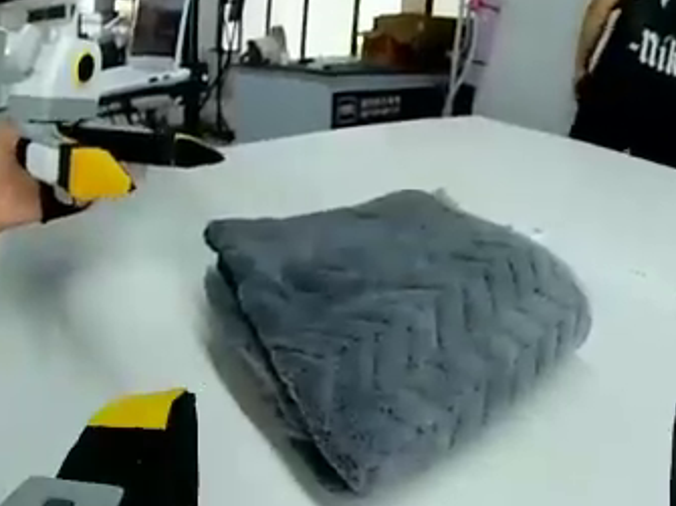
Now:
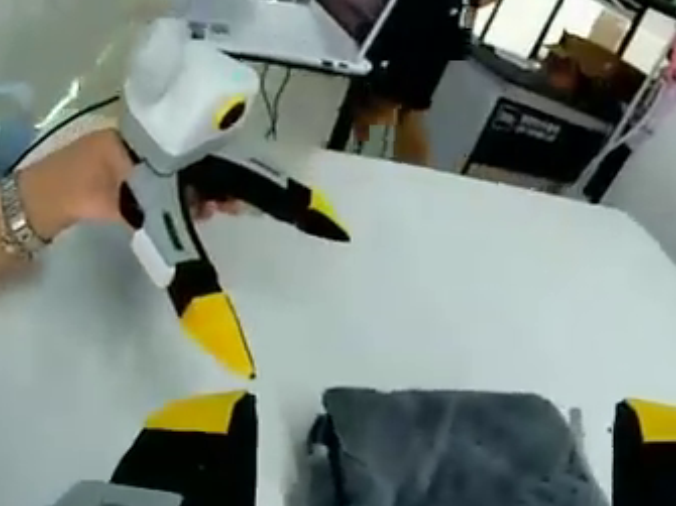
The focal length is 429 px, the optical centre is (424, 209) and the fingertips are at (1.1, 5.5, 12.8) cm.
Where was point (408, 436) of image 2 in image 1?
[287, 235]
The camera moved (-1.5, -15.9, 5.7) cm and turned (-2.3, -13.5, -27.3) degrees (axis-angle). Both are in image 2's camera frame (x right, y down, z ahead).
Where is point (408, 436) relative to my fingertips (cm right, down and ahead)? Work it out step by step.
Match in image 1: (287, 235)
Lens distortion: too large to triangulate
Depth by eye ≈ 22.8 cm
Right of the camera ≈ -1.0 cm
Down from the camera ≈ 13.4 cm
Offset = (right, down, depth) - fingertips = (-1.0, 13.4, 22.8) - (1.1, 5.5, 12.8) = (-2.1, 7.9, 10.0) cm
Would the fingertips close on that exact spot? no
